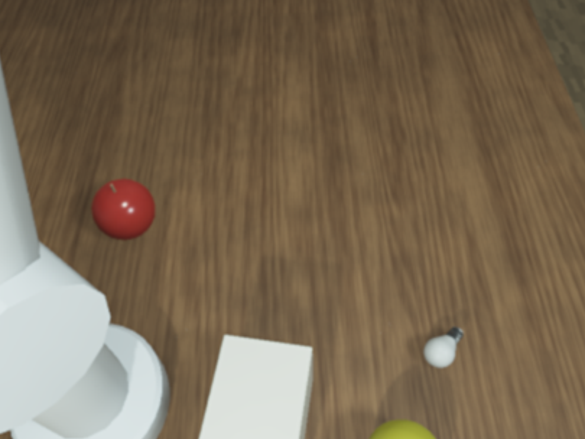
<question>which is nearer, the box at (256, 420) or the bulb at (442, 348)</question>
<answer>The box.</answer>
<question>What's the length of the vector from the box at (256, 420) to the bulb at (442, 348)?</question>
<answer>17.1 centimetres.</answer>
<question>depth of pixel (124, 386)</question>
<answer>40.9 centimetres.</answer>
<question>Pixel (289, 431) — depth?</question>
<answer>35.9 centimetres.</answer>
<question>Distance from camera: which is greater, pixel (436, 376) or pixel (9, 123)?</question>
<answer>Pixel (436, 376).</answer>
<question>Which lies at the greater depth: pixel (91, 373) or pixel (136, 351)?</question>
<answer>Pixel (136, 351).</answer>
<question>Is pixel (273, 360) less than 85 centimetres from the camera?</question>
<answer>Yes.</answer>
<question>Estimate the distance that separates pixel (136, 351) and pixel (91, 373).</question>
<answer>8.5 centimetres.</answer>
